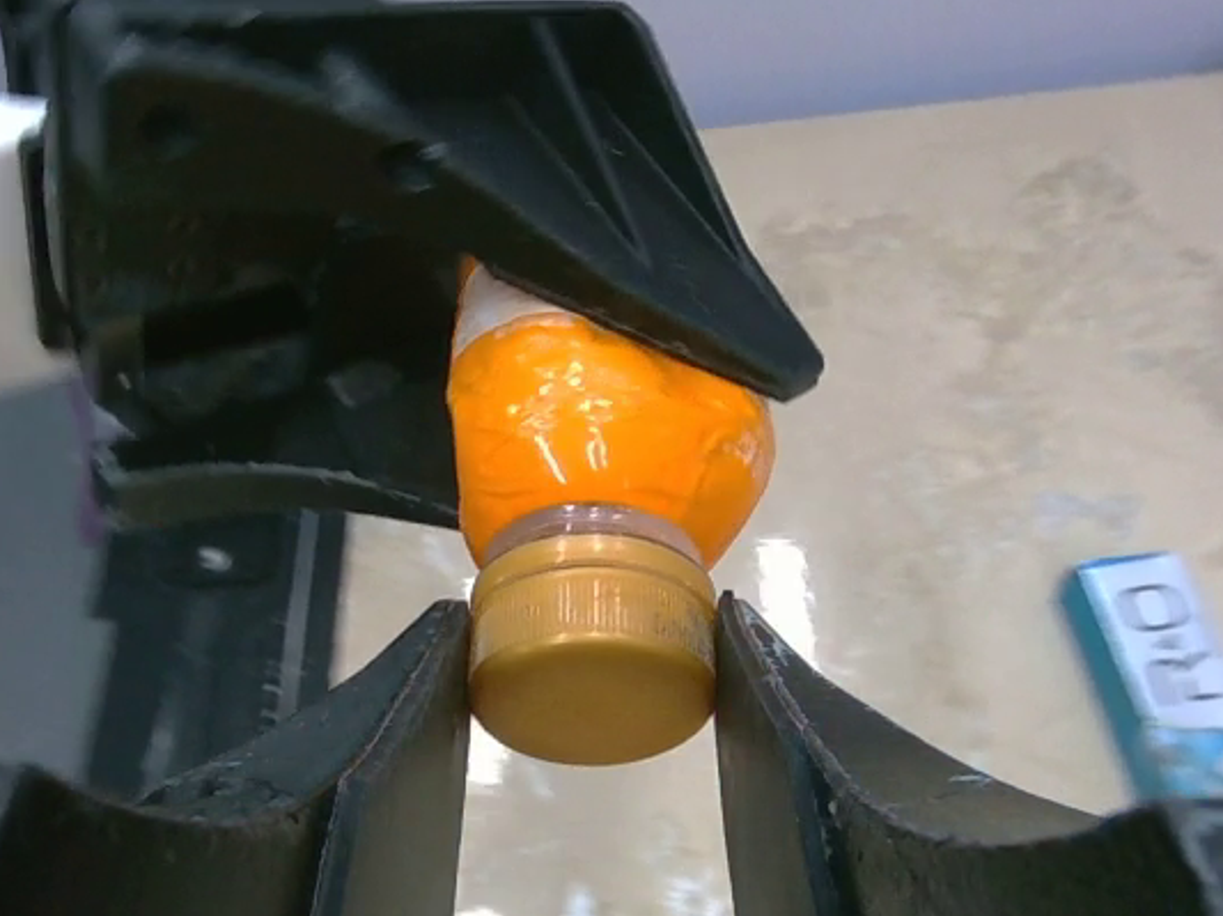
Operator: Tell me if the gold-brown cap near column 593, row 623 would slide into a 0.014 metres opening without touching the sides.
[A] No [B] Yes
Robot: A
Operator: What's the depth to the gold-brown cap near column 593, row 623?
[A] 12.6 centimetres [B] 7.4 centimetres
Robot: A
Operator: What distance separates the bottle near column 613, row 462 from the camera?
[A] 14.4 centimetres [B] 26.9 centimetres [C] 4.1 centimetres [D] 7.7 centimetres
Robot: A
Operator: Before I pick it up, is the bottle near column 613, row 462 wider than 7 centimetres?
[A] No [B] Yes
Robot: A
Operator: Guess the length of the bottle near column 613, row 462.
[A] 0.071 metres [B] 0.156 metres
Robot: A
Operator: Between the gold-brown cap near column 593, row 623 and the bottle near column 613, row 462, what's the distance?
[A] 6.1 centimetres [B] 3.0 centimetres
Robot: B
